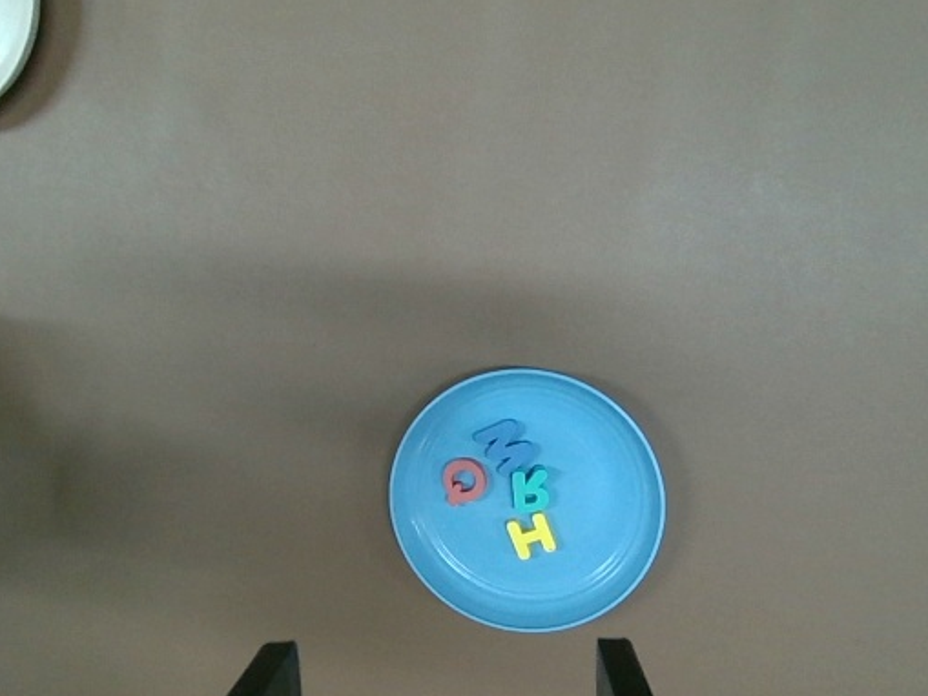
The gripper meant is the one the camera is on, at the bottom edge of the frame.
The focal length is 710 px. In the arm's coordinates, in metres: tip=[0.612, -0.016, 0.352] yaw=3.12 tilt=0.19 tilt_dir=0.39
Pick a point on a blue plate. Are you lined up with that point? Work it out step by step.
Blue plate: pixel (529, 449)
Going straight down, the gripper lands at: (560, 398)
Gap right in the picture ≈ -0.022 m
Gap up in the picture ≈ -0.037 m
Picture right, in the arm's axes = (cos(yaw), sin(yaw)) = (cos(3.12), sin(3.12)) = (-1.000, 0.022)
Picture up, in the arm's axes = (-sin(yaw), cos(yaw)) = (-0.022, -1.000)
Move = gap right × picture right + gap up × picture up = -0.022 × (-1.000, 0.022) + (-0.037) × (-0.022, -1.000) = (0.023, 0.037) m
Goal = tip + move = (0.612, -0.016) + (0.023, 0.037) = (0.635, 0.021) m
Distance to move = √(0.023² + 0.037²) = 0.044 m
Lined up (within 0.02 m)? 0.044 ≥ 0.02, so no
